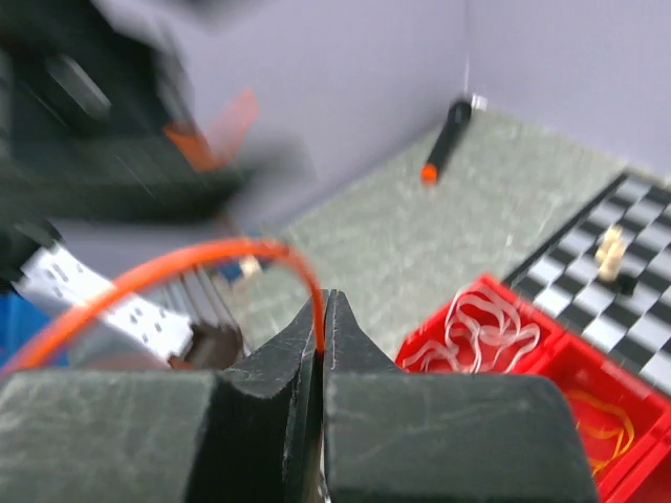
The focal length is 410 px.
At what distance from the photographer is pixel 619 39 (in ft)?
2.036

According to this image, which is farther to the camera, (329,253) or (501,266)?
(329,253)

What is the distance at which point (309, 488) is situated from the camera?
0.259 feet

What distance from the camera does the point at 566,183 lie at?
28.06 inches

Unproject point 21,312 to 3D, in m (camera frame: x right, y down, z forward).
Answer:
(-0.456, 0.090, 0.578)

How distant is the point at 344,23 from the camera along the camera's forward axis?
0.705m

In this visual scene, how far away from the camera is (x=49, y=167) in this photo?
0.493ft

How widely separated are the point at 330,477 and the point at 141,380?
17mm

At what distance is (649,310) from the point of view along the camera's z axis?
511mm

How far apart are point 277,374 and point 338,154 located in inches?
31.49

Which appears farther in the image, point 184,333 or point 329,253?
point 329,253

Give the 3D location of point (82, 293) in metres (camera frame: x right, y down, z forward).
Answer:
(-0.300, 0.051, 0.470)

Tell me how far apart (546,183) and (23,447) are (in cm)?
80.1

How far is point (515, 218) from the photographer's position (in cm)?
69.0

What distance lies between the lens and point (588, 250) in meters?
0.591

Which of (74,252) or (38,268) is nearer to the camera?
(38,268)

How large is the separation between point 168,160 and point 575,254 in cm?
59.4
